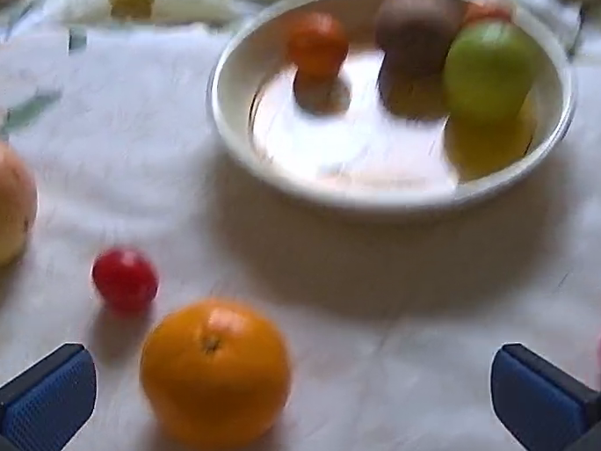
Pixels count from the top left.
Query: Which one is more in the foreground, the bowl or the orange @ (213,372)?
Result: the orange
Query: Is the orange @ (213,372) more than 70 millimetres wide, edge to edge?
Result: no
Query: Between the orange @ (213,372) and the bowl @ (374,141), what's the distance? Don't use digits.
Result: one hundred sixty-nine millimetres
